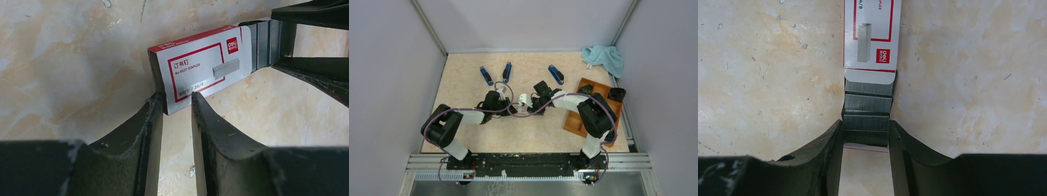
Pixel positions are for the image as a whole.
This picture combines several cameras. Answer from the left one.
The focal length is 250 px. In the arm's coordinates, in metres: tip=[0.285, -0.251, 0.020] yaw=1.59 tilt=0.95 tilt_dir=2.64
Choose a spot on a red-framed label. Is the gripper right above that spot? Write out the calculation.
Red-framed label: pixel (199, 68)
Spot straight below the gripper: (176, 98)
Error right in the image ≈ 0.015 m
Error up in the image ≈ 0.018 m
Image right, in the arm's axes = (cos(yaw), sin(yaw)) = (cos(1.59), sin(1.59)) = (-0.019, 1.000)
Image up, in the arm's axes = (-sin(yaw), cos(yaw)) = (-1.000, -0.019)
Move = error right × image right + error up × image up = 0.015 × (-0.019, 1.000) + 0.018 × (-1.000, -0.019) = (-0.018, 0.015) m
Goal = tip + move = (0.285, -0.251) + (-0.018, 0.015) = (0.267, -0.236) m
Length of the move = √((-0.018)² + 0.015²) = 0.023 m
Lined up (within 0.02 m)? 0.023 ≥ 0.02, so no
